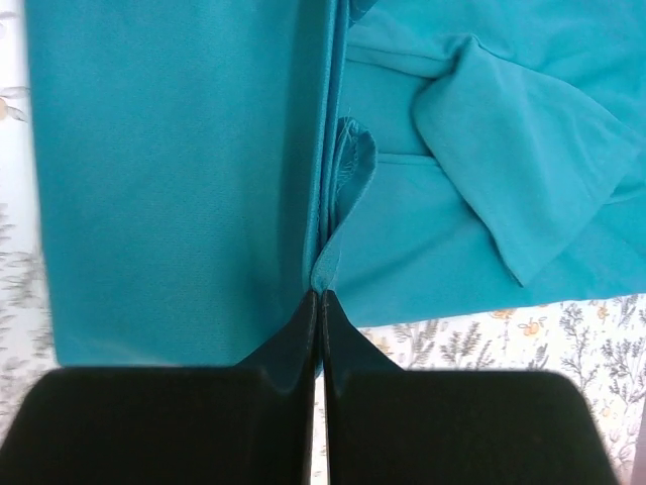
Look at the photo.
Tell me the distance between the camera and the surface at (482, 319).
Approx. 27.9 centimeters
From the camera, how far is the surface at (453, 104)?
Approx. 22.4 centimeters
I'd like to know the distance between the surface at (317, 305) and the surface at (501, 95).
Approx. 18.0 centimeters
Report the point-to-point distance between the surface at (1, 160) and the surface at (368, 468).
Approx. 21.0 centimeters
which of the surface at (370, 38) and the surface at (368, 468) does the camera see from farther away
The surface at (370, 38)
